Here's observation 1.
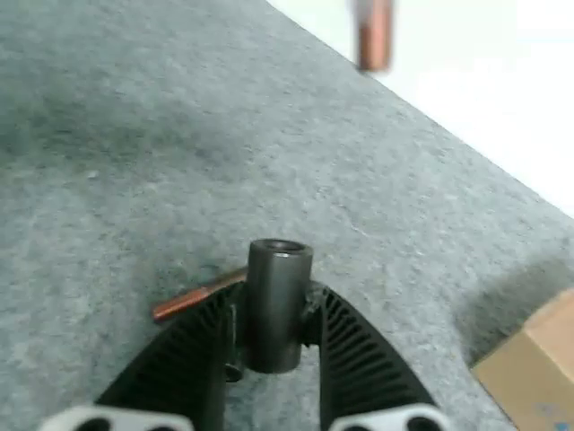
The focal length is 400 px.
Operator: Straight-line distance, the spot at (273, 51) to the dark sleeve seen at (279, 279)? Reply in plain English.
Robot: Straight-line distance, the spot at (273, 51) to the dark sleeve seen at (279, 279): 0.459 meters.
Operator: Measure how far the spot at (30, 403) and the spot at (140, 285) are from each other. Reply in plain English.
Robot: Straight-line distance, the spot at (30, 403) to the spot at (140, 285): 0.071 meters.
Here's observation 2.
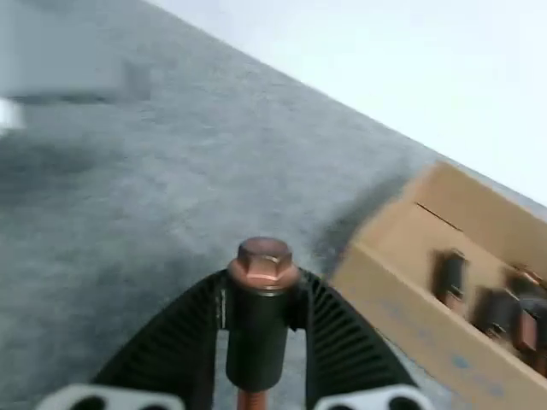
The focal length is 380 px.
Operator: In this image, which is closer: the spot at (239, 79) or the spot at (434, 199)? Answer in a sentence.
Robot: Between the spot at (239, 79) and the spot at (434, 199), the one more in the foreground is the spot at (434, 199).
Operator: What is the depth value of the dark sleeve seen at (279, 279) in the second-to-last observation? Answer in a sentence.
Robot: The camera's distance to the dark sleeve seen at (279, 279) in the second-to-last observation comes out to 0.112 meters.
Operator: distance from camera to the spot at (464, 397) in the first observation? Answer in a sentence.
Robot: The spot at (464, 397) in the first observation sits 0.230 meters from the camera.
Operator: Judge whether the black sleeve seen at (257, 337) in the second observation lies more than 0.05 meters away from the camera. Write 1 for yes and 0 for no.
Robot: 1
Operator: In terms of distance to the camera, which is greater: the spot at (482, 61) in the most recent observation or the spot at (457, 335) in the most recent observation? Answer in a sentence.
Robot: Of the spot at (482, 61) in the most recent observation and the spot at (457, 335) in the most recent observation, the one sitting further away is the spot at (482, 61) in the most recent observation.
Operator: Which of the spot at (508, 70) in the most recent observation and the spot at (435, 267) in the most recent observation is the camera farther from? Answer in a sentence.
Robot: Depth comparison of the spot at (508, 70) in the most recent observation and the spot at (435, 267) in the most recent observation: the farther is the spot at (508, 70) in the most recent observation.
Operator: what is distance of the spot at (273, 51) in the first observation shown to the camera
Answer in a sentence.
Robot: The depth at the spot at (273, 51) in the first observation shown is 0.512 meters.
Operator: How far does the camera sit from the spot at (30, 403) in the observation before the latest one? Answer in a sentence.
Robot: Measured from the camera, the spot at (30, 403) in the observation before the latest one is 0.167 meters away.
